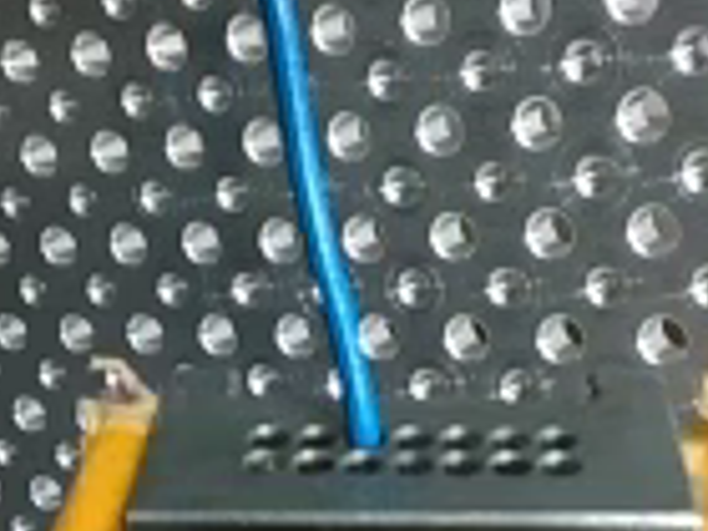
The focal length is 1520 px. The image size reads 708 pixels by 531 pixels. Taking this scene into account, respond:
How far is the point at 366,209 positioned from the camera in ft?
0.971

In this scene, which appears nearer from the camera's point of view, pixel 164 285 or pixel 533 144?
pixel 533 144

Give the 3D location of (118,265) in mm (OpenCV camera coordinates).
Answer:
(-51, 0, 332)

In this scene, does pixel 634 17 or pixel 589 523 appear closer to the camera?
pixel 589 523

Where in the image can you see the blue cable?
[285,73]

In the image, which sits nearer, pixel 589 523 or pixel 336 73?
pixel 589 523

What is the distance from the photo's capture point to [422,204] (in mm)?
289

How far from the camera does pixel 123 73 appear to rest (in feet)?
1.044

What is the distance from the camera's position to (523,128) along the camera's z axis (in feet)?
0.903

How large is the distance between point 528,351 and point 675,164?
0.047 metres

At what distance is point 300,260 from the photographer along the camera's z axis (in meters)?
0.307

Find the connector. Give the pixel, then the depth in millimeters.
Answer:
(396, 493), 109 millimeters

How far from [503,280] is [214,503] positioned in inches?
7.10

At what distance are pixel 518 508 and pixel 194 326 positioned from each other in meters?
0.224

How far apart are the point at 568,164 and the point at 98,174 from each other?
4.27 inches

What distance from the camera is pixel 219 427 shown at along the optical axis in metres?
0.118

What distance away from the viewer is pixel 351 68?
11.40 inches

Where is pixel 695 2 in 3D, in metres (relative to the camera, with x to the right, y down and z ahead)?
(0.056, -0.043, 0.252)

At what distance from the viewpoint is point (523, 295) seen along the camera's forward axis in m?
0.283
